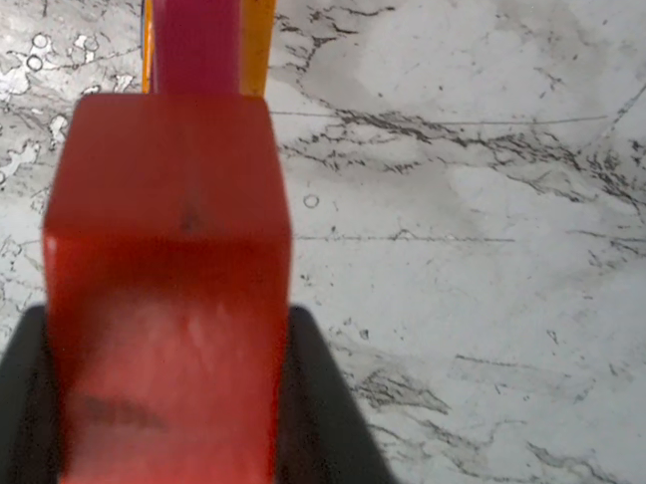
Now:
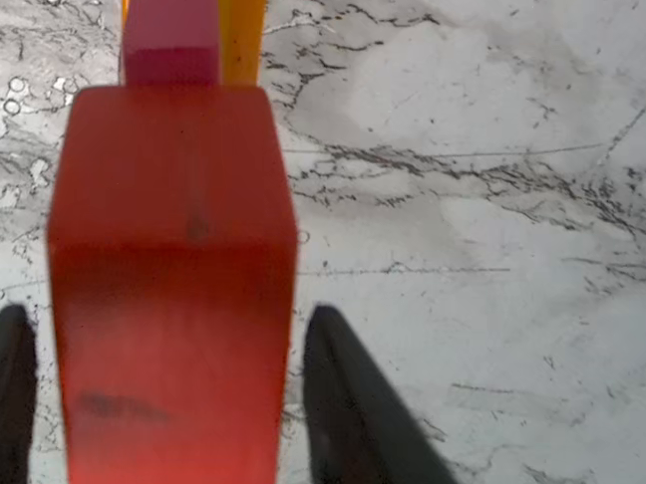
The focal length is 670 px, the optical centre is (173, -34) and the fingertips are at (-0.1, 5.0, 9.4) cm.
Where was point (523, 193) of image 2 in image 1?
[528, 163]
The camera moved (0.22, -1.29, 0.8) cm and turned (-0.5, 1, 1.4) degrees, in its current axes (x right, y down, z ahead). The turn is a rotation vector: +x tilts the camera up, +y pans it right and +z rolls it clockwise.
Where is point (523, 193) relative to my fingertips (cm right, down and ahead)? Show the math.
Match in image 1: (528, 163)
Lens distortion: small
Without the rotation = (528, 163) rotated by (0.5, -1, -1.4) degrees = (517, 146)
Shift in y = 146 - 193 = -47 px
Pixels from centre = 146 - (-34) = 180 px
Depth = (focal length * move down - pixels from centre * move ahead) / shift = (670 * (-1.29) - 180 * 0.8) / (-47) = (-864.3 - 144) / (-47) = -1008.3 / (-47) = 21.5 cm
Right of the camera ~ 11.3 cm
Down from the camera ~ 6.8 cm
From the fingertips = (right, down, depth) - fingertips = (11.3, 6.8, 21.5) - (-0.1, 5.0, 9.4) = (11.4, 1.8, 12.1) cm
Between the fingers? no
